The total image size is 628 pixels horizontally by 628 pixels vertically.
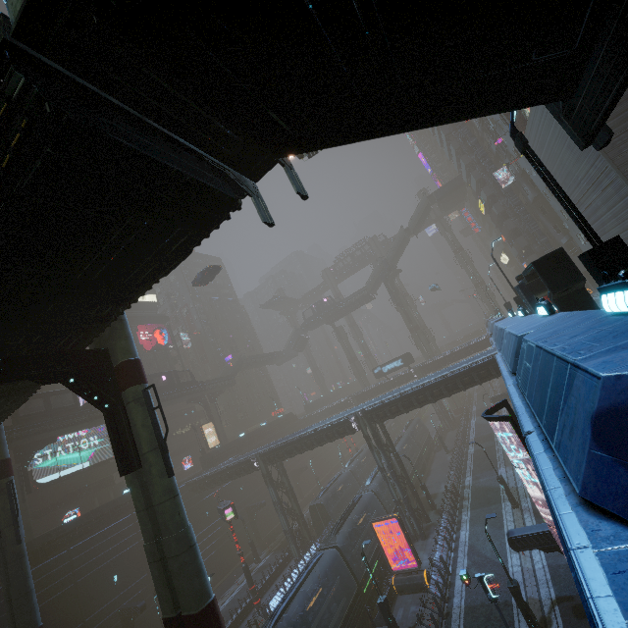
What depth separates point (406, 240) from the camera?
2534 inches

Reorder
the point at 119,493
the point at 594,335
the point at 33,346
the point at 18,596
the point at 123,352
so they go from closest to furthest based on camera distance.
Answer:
1. the point at 594,335
2. the point at 33,346
3. the point at 123,352
4. the point at 18,596
5. the point at 119,493

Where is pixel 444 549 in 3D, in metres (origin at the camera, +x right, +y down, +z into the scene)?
(9.98, 18.04, 24.11)

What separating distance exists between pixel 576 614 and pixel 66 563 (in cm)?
3841

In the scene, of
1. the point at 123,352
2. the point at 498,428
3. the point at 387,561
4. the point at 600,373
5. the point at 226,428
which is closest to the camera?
the point at 600,373

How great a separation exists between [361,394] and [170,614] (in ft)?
170

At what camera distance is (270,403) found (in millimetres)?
75938

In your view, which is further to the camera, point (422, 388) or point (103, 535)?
point (103, 535)

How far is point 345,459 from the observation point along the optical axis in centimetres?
6844

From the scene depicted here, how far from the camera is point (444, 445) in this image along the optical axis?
1745 inches

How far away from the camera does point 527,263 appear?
151 ft

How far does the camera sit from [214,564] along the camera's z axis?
3859 cm

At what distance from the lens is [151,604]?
3192 centimetres

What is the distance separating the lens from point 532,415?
15.1 feet

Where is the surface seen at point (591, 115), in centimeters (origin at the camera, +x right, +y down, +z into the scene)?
(441, -316, 499)

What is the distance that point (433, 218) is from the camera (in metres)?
74.4

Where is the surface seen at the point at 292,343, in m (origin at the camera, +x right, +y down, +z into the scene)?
(-4.96, 7.03, 73.75)

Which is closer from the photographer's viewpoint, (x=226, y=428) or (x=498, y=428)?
(x=498, y=428)

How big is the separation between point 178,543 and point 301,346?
63120 mm

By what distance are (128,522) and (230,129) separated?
1630 inches

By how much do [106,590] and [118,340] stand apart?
107 ft

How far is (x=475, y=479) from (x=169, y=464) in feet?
111

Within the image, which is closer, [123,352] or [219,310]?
[123,352]
